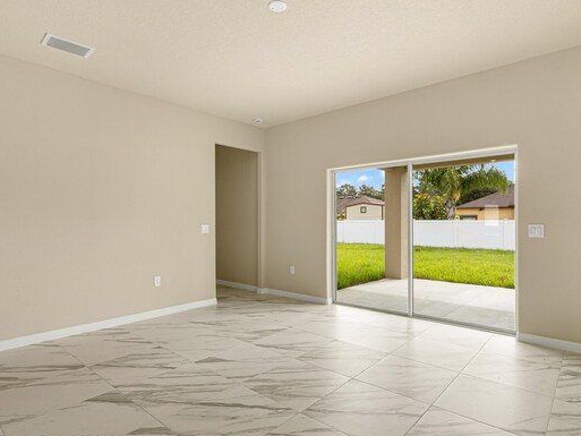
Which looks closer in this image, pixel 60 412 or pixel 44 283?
pixel 60 412

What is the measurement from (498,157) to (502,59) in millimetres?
1023

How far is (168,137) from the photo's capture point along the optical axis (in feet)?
16.8

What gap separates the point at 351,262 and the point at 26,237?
400 cm

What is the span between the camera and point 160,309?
4985mm

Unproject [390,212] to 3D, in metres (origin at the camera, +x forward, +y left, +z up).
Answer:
(4.90, -1.39, 0.08)

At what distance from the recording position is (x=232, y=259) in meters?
7.00

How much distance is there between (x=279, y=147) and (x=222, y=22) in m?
3.20

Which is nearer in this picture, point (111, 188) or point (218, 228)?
point (111, 188)

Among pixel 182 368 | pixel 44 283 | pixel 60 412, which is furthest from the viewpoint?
pixel 44 283

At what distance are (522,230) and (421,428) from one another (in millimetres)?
2461

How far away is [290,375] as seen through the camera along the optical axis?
2959 mm

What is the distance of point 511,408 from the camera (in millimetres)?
2310

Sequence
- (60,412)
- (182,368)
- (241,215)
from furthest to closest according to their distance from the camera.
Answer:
1. (241,215)
2. (182,368)
3. (60,412)

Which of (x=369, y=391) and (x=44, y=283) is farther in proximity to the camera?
(x=44, y=283)

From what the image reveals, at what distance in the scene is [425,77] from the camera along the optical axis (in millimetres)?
4058

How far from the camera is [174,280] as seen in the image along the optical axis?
5171mm

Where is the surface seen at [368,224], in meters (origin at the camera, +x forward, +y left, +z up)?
(5.17, -1.15, -0.10)

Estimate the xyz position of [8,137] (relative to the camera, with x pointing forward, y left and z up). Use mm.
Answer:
(3802, 2798, 800)

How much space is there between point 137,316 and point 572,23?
18.1ft

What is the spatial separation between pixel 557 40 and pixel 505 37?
0.50 metres

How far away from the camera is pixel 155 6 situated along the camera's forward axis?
285cm

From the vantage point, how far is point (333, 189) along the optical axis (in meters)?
5.57
